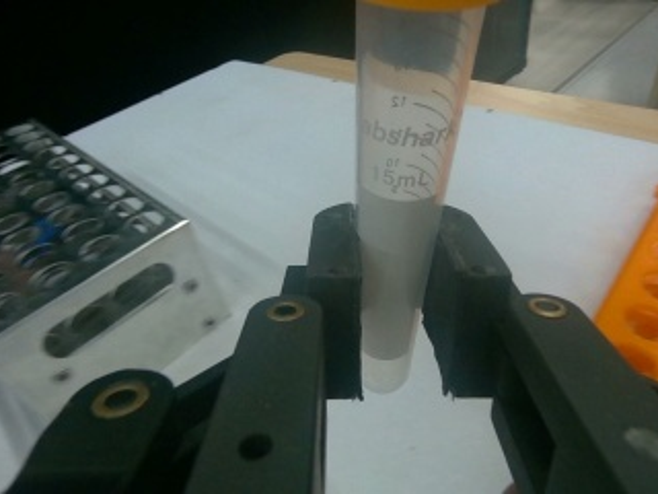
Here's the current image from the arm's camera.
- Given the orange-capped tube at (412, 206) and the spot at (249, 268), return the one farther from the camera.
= spot at (249, 268)
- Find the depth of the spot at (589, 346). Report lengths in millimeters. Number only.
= 62
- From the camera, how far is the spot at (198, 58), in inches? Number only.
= 33.7
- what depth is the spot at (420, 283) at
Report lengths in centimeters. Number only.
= 9.1
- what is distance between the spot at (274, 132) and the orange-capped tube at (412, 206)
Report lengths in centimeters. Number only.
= 39.7
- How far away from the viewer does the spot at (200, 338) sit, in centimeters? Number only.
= 26.3
